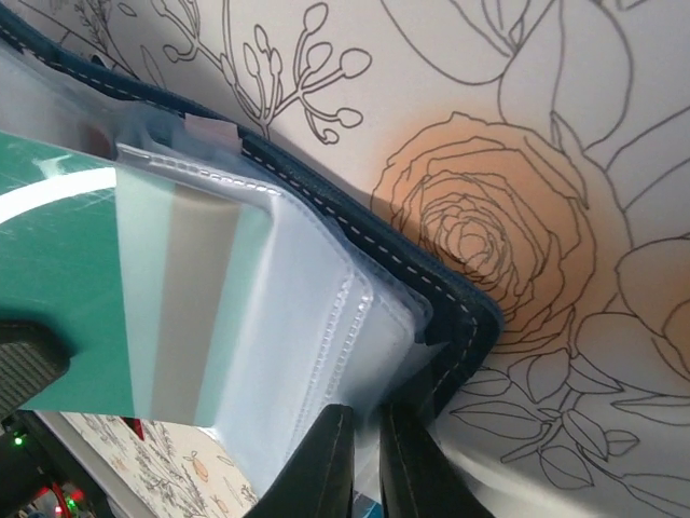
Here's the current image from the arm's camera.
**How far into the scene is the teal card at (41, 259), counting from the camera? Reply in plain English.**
The z-distance from the camera to the teal card at (41, 259) is 9.9 centimeters.

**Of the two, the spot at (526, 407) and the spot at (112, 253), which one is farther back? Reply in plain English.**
Between the spot at (526, 407) and the spot at (112, 253), the greater distance from the camera belongs to the spot at (112, 253).

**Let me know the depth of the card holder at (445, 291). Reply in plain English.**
The z-distance from the camera to the card holder at (445, 291) is 7.3 centimeters.

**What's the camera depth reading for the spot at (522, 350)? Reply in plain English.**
In camera coordinates, the spot at (522, 350) has a depth of 7.2 centimeters.

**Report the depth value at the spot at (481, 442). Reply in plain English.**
The camera sees the spot at (481, 442) at a depth of 8.6 centimeters.

